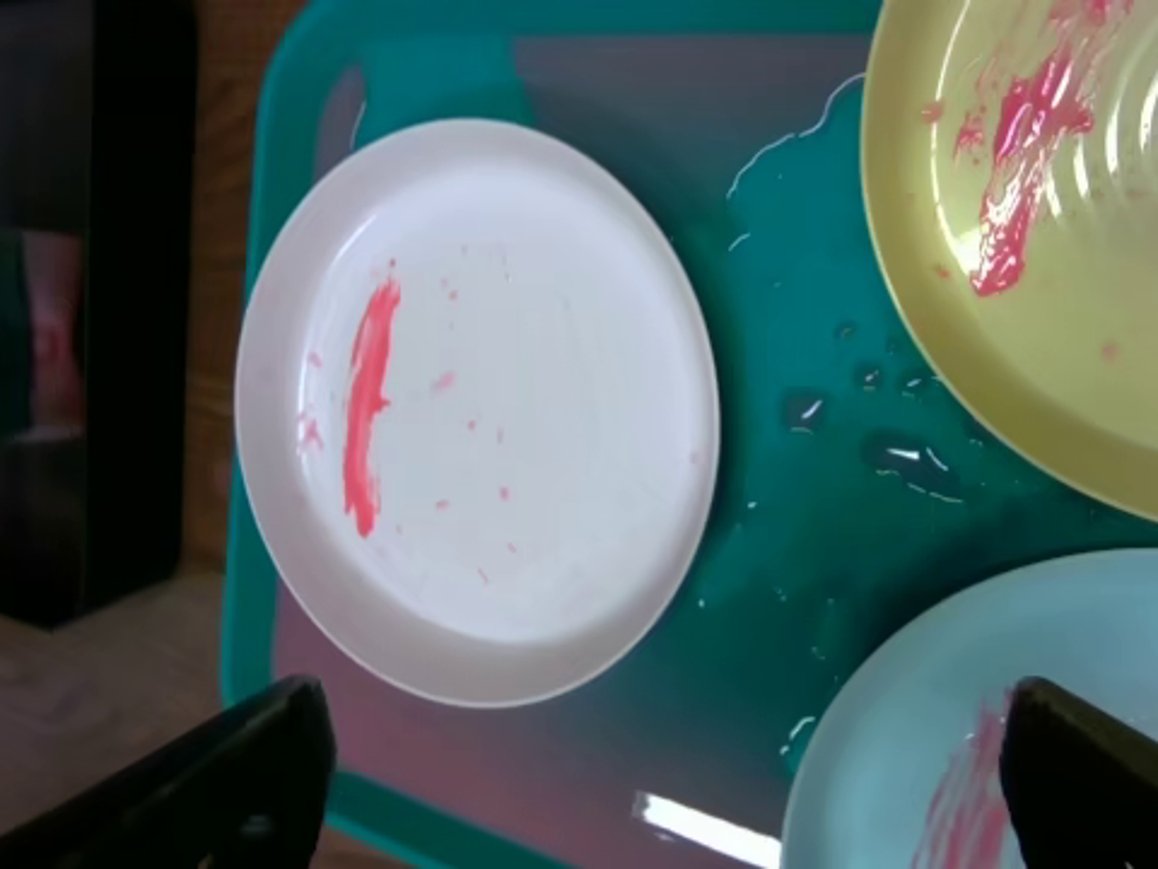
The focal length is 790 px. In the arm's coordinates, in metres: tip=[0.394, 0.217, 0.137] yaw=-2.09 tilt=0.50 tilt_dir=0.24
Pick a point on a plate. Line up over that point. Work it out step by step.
Plate: at (481, 394)
Where the gripper would land: (837, 521)
Offset right in the image ≈ -0.120 m
Offset up in the image ≈ 0.034 m
Image right, in the arm's axes = (cos(yaw), sin(yaw)) = (cos(-2.09), sin(-2.09)) = (-0.496, -0.868)
Image up, in the arm's axes = (-sin(yaw), cos(yaw)) = (0.868, -0.496)
Move = offset right × image right + offset up × image up = -0.120 × (-0.496, -0.868) + 0.034 × (0.868, -0.496) = (0.089, 0.087) m
Goal = tip + move = (0.394, 0.217) + (0.089, 0.087) = (0.483, 0.304) m
Distance to move = √(0.089² + 0.087²) = 0.124 m
Lined up to begin with (within 0.02 m)? 0.124 ≥ 0.02, so no
